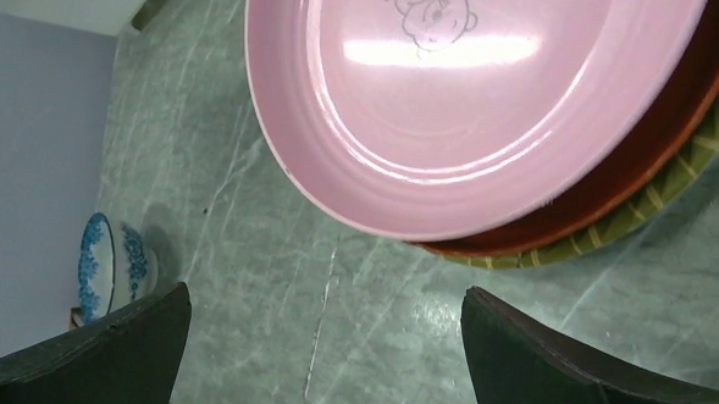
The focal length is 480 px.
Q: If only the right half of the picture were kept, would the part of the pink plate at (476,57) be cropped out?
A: no
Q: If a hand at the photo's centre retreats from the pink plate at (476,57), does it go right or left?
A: left
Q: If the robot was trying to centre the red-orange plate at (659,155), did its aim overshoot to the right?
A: no
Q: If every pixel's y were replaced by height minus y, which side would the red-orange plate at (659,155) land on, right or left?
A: right
